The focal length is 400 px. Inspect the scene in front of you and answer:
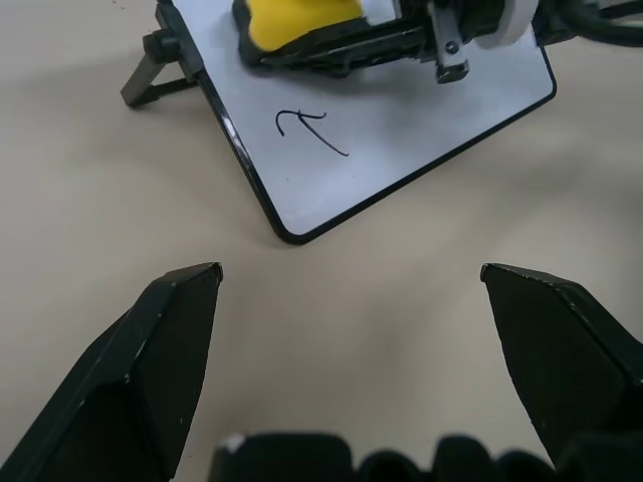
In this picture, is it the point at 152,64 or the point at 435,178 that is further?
the point at 435,178

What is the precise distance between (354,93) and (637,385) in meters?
0.197

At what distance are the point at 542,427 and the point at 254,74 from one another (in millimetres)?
186

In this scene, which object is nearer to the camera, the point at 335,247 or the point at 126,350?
the point at 126,350

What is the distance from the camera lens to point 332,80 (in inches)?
8.48

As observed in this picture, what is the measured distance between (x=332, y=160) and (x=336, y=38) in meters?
0.059

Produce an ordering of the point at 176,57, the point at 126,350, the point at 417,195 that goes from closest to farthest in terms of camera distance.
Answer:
the point at 126,350 < the point at 176,57 < the point at 417,195

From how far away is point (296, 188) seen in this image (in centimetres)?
20.2

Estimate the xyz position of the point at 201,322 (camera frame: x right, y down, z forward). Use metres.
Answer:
(-0.027, 0.018, 0.088)

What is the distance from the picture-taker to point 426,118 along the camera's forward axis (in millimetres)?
245

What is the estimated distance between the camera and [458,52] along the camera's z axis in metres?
0.182

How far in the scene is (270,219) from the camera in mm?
196

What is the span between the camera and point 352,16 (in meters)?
0.181

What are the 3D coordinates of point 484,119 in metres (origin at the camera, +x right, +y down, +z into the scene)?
(0.113, -0.086, 0.272)

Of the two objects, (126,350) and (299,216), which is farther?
(299,216)

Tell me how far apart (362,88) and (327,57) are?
4.7cm

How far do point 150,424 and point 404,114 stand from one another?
219 mm

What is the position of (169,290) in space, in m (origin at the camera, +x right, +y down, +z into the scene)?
(-0.029, 0.009, 0.074)

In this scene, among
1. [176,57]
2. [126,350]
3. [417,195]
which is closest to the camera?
[126,350]

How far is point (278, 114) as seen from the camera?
200 millimetres

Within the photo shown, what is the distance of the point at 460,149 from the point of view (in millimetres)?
259

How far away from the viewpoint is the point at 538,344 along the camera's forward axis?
7.9cm
